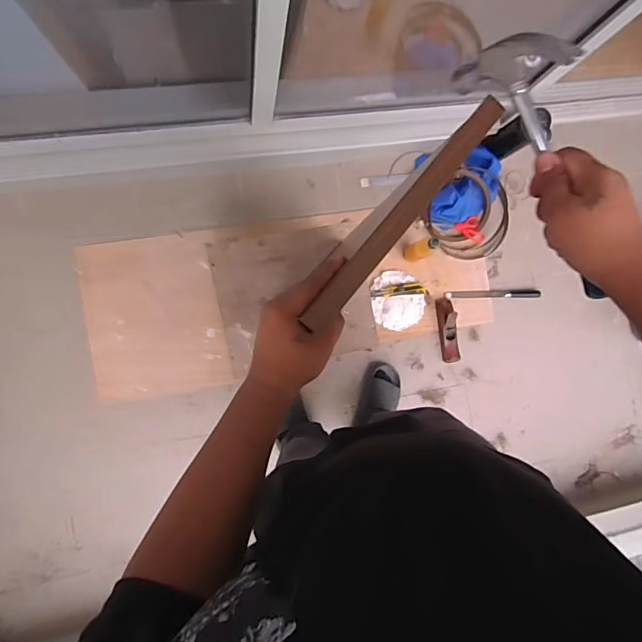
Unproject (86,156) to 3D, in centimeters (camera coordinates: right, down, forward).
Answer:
(-60.6, -42.6, 117.0)

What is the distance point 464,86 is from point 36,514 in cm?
138.7

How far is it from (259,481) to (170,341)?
908 mm

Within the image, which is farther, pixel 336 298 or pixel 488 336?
pixel 488 336

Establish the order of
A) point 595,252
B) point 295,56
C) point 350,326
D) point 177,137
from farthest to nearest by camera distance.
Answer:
1. point 295,56
2. point 177,137
3. point 350,326
4. point 595,252

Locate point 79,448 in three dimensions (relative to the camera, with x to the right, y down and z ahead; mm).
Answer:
(-642, 339, 1203)

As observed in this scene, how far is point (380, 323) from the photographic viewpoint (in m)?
1.351

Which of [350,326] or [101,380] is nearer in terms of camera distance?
[350,326]

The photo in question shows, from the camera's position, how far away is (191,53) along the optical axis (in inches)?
50.57

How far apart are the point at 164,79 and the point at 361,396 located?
42.17 inches

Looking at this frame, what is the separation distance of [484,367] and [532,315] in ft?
0.711

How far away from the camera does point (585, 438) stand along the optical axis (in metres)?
1.416

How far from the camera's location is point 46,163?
1.137m

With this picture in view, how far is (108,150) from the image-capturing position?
1.178m

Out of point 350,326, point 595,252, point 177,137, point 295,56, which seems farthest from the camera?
point 295,56

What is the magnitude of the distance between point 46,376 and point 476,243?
1.267 m

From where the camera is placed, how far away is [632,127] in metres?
1.481

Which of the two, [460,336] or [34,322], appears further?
[460,336]

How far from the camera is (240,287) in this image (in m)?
1.014

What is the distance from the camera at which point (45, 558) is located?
3.974ft

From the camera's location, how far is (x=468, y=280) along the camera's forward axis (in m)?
1.382

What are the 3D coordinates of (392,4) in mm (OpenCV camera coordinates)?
(206, -910, 1301)

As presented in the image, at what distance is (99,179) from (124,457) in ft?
2.464
